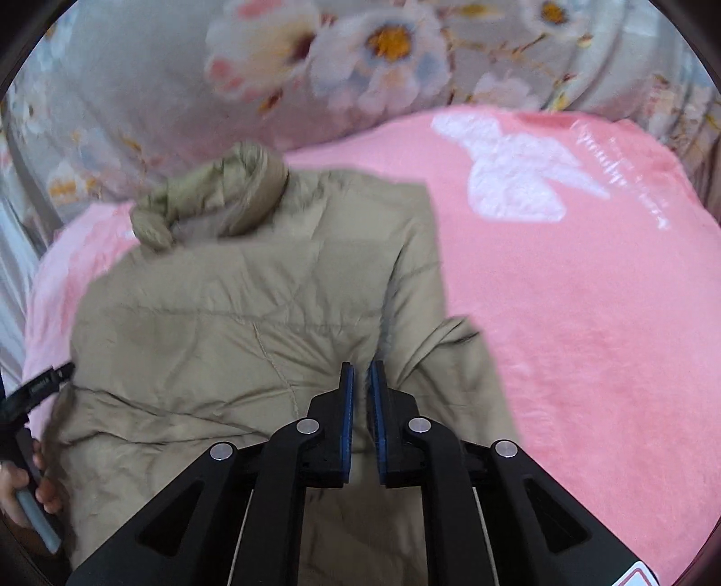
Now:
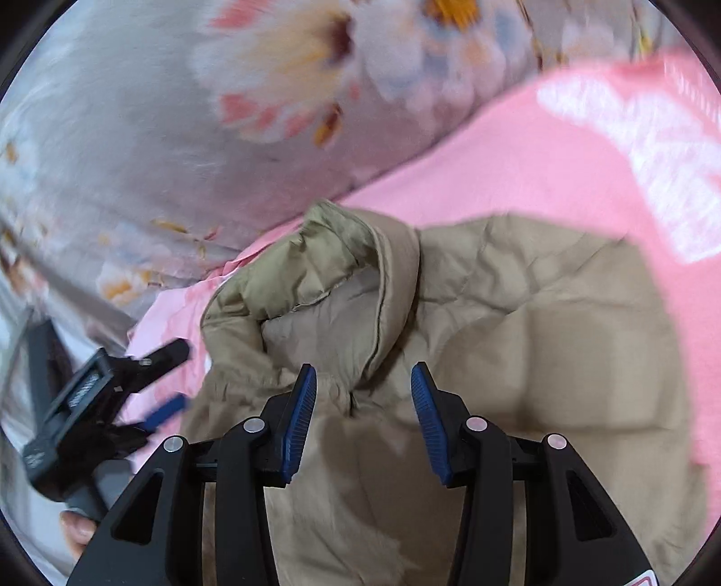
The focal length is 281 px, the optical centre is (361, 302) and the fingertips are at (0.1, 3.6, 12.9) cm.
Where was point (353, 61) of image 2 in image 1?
[303, 64]
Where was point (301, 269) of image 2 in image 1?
[214, 186]
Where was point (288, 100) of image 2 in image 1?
[252, 77]
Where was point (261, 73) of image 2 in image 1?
[245, 53]
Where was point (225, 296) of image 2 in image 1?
[155, 196]
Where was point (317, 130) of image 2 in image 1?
[262, 103]
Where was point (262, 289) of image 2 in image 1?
[182, 194]
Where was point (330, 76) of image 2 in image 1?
[284, 70]
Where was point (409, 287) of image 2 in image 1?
[271, 189]
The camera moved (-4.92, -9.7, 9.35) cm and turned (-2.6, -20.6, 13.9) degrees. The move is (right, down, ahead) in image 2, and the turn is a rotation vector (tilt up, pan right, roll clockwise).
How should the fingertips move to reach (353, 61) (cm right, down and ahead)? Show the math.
In image 1: (303, 64)
Lens distortion: too large to triangulate
Depth: about 18.8 cm
Right of the camera: about -0.8 cm
Down from the camera: about -22.3 cm
Offset = (right, down, depth) - fingertips = (-0.8, -22.3, 18.8) - (0.1, 3.6, 12.9) = (-0.9, -25.9, 5.9) cm
Between the fingers? no
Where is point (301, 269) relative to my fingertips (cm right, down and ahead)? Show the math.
In image 1: (214, 186)
Lens distortion: too large to triangulate
Depth: about 25.9 cm
Right of the camera: about -5.7 cm
Down from the camera: about -3.1 cm
Offset = (right, down, depth) - fingertips = (-5.7, -3.1, 25.9) - (0.1, 3.6, 12.9) = (-5.8, -6.7, 13.0) cm
Between the fingers? no
